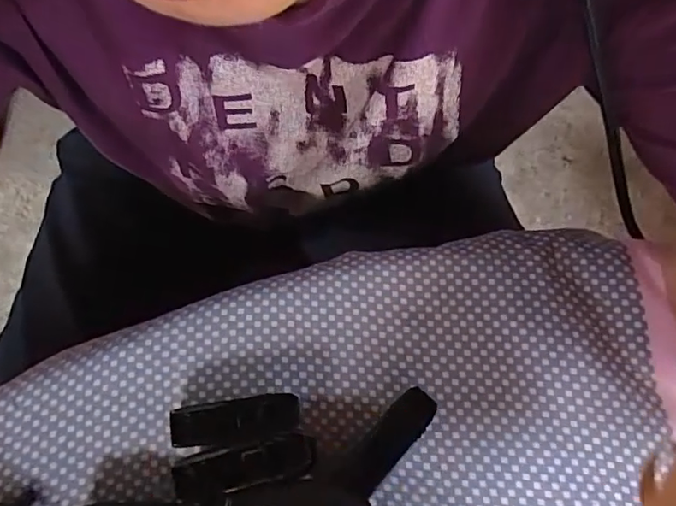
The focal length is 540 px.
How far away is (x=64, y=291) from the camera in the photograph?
42.6cm

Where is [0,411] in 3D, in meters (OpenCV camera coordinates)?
(-0.153, 0.072, 0.245)

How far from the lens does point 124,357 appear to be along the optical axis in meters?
0.25

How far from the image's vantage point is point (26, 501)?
23.5 cm

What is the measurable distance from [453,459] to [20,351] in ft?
1.12

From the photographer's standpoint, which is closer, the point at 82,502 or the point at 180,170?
the point at 82,502

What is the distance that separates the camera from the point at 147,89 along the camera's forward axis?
9.83 inches

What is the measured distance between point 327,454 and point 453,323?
8.3 cm

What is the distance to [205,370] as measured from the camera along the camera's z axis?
251 millimetres

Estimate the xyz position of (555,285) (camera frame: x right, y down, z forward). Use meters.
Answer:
(0.105, 0.016, 0.260)

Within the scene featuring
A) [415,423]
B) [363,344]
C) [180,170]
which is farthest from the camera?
[180,170]

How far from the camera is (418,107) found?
25.9 cm

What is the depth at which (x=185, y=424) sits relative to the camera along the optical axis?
23.3cm

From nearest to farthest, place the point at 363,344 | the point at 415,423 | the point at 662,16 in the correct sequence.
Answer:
the point at 662,16
the point at 415,423
the point at 363,344

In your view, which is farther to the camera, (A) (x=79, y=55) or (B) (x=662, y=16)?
(A) (x=79, y=55)

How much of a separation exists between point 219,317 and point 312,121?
4.46 inches

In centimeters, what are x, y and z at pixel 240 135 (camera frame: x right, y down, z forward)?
(-5.4, -6.5, 30.0)

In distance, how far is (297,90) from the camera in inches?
10.96

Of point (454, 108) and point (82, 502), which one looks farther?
point (454, 108)

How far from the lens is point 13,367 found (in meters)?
0.41

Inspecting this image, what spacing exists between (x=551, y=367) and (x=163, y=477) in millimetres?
182

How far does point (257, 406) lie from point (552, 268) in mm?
155

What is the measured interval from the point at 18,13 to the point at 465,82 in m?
0.19
